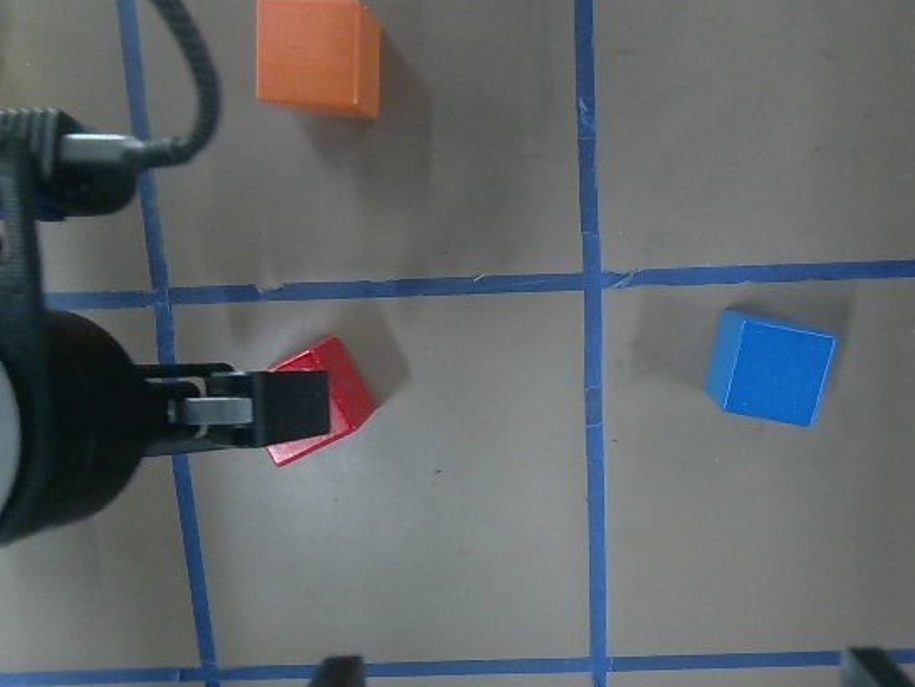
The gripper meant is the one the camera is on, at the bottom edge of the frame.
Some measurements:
[request] How much left-right adjustment before the fingers are lined up with the blue block @ (769,363)? Roughly is fine.
[reply] That's 0.10 m right.
[request] So how far away from us is the blue block @ (769,363) in this picture? Roughly is fine.
[reply] Looks like 0.40 m.
[request] Under 0.6 m from my fingertips to the red block @ (348,395)? True or false?
[reply] true
[request] What's the image-vertical offset of the blue block @ (769,363) from the gripper's line in the wrist camera? Roughly is fine.
[reply] You need 0.04 m up.
